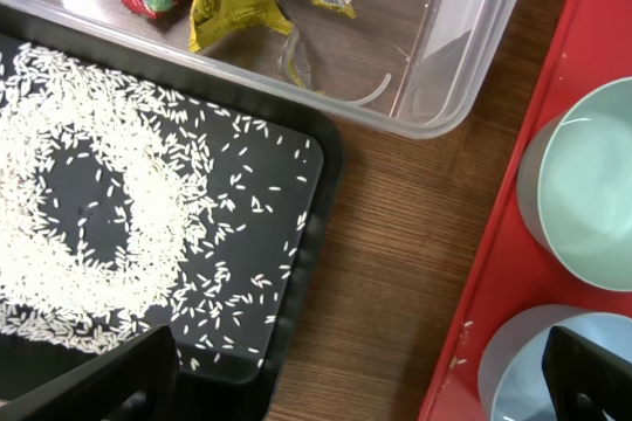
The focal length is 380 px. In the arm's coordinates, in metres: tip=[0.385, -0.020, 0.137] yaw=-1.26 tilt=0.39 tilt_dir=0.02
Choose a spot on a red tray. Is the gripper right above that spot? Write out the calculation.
Red tray: pixel (622, 36)
Going straight down, the gripper lands at: (335, 245)
Gap right in the image ≈ 0.186 m
Gap up in the image ≈ 0.137 m
Image right, in the arm's axes = (cos(yaw), sin(yaw)) = (cos(-1.26), sin(-1.26)) = (0.306, -0.952)
Image up, in the arm's axes = (-sin(yaw), cos(yaw)) = (0.952, 0.306)
Move = gap right · image right + gap up · image up = 0.186 · (0.306, -0.952) + 0.137 · (0.952, 0.306) = (0.187, -0.135) m
New position = tip + move = (0.385, -0.020) + (0.187, -0.135) = (0.572, -0.155) m
Distance to move = √(0.187² + (-0.135)²) = 0.231 m
Lined up (within 0.02 m)? 0.231 ≥ 0.02, so no
